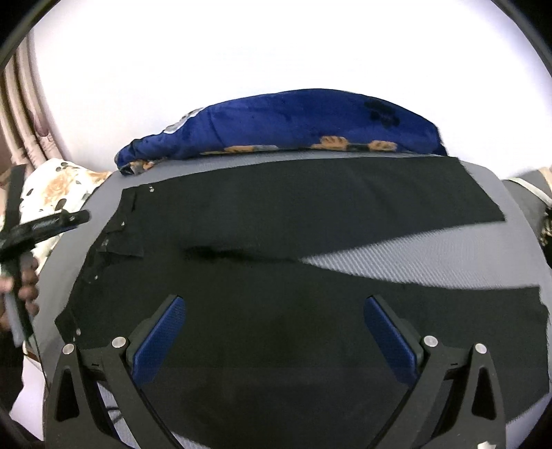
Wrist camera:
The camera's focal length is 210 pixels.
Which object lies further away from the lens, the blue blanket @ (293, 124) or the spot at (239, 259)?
blue blanket @ (293, 124)

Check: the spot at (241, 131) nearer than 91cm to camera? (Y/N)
Y

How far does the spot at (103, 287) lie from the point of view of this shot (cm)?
23.2

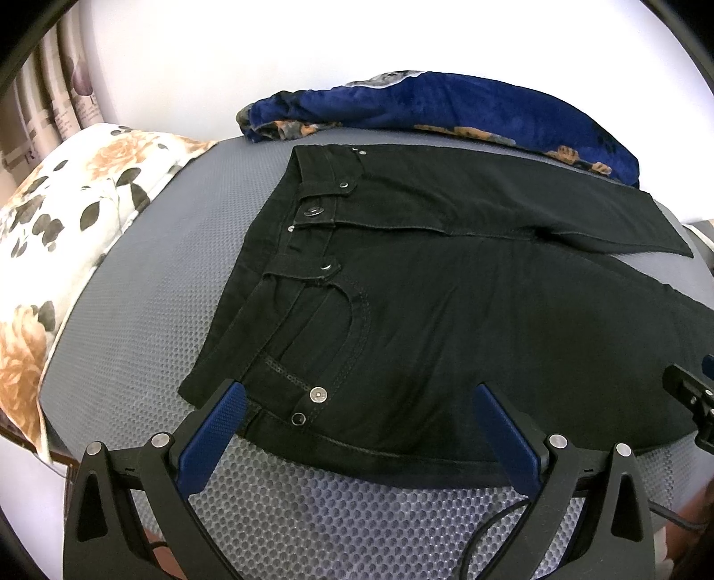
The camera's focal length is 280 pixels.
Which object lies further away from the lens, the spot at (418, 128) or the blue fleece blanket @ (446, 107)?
spot at (418, 128)

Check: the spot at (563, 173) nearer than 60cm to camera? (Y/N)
Y

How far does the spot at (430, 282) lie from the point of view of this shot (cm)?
19.6

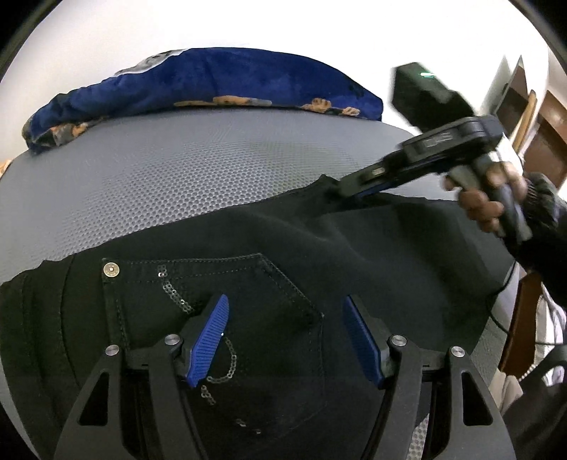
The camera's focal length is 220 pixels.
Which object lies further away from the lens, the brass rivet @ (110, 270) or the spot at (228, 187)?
spot at (228, 187)

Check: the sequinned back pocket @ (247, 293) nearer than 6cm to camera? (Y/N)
N

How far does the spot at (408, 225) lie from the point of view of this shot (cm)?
22.3

